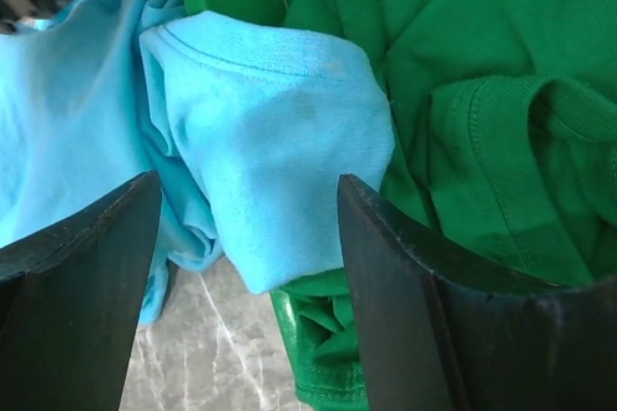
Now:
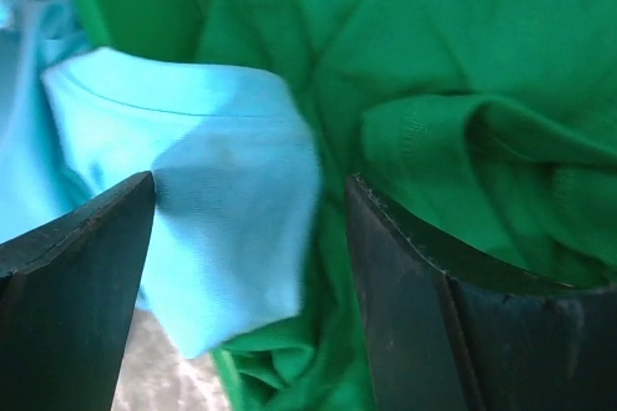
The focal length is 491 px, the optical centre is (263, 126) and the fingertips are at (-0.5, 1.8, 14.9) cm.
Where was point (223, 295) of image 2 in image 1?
[296, 239]
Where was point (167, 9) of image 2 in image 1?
out of view
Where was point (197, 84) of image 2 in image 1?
[290, 46]
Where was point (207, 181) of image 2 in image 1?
[290, 135]
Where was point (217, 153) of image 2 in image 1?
[302, 110]
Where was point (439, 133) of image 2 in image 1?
[504, 109]
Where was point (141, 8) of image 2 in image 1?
out of view
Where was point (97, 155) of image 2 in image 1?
[189, 106]
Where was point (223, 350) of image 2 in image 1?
[283, 292]
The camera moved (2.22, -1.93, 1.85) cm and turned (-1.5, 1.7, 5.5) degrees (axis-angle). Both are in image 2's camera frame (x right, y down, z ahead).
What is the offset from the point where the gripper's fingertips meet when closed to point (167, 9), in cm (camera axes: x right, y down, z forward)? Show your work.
Match in image 1: out of view, so can't triangulate
Depth by eye ≈ 20.2 cm
Right of the camera = (x − centre x) × depth / focal length = (167 − 263) × 20.2 / 491 = -3.9 cm
Down from the camera = (y − centre y) × depth / focal length = (9 − 126) × 20.2 / 491 = -4.8 cm
Offset = (right, down, depth) − fingertips = (-3.9, -4.8, 20.2) − (-0.5, 1.8, 14.9) = (-3.4, -6.6, 5.3) cm
Between the fingers? no
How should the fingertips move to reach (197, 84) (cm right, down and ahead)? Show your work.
Match in image 1: (290, 46)
Lens distortion: small
Corrected for the turn = (290, 46) rotated by (1.5, -1.7, -5.5) degrees = (267, 31)
Parallax in x = 267 − 197 = 70 px
Pixels from centre = 267 − 263 = 4 px
Depth = (focal length × move right − pixels from centre × move ahead) / parallax = (491 × 2.22 − 4 × 1.85) / 70 = (1090.02 − 7.4) / 70 = 1082.62 / 70 = 15.5 cm
Right of the camera = (x − centre x) × depth / focal length = (197 − 263) × 15.5 / 491 = -2.1 cm
Down from the camera = (y − centre y) × depth / focal length = (84 − 126) × 15.5 / 491 = -1.3 cm
Offset = (right, down, depth) − fingertips = (-2.1, -1.3, 15.5) − (-0.5, 1.8, 14.9) = (-1.6, -3.1, 0.6) cm
Between the fingers? no
